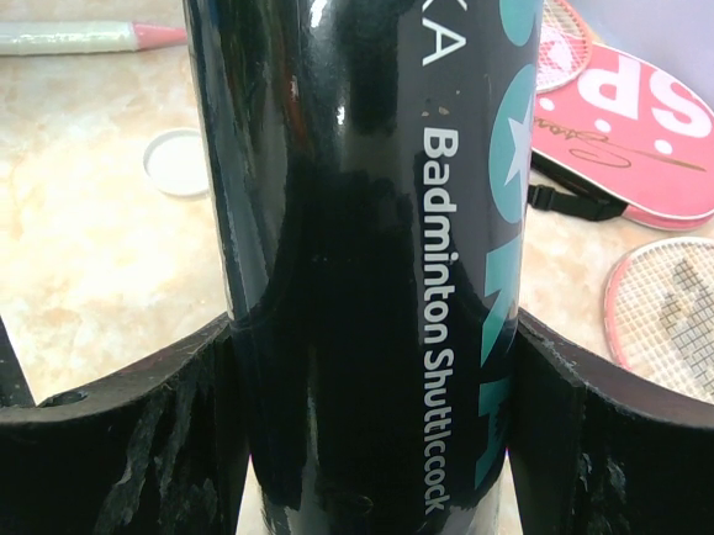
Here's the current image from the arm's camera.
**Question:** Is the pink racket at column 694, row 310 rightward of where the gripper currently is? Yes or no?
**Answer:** Yes

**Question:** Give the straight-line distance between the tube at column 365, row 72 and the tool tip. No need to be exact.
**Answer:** 9 centimeters

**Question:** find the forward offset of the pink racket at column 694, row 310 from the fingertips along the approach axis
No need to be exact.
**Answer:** 16 centimeters

